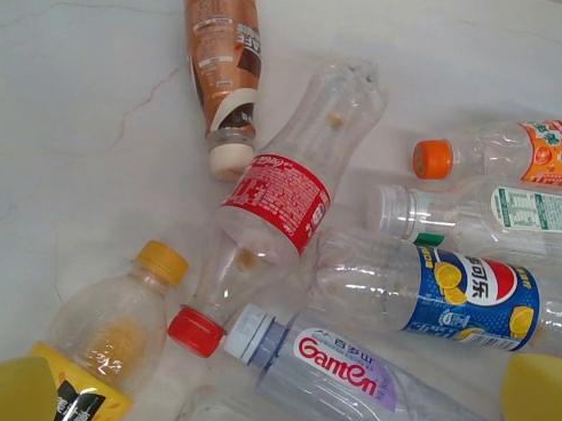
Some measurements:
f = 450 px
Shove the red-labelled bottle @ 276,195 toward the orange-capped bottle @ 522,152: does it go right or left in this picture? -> right
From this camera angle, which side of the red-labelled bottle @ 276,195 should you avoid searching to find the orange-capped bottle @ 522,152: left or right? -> left
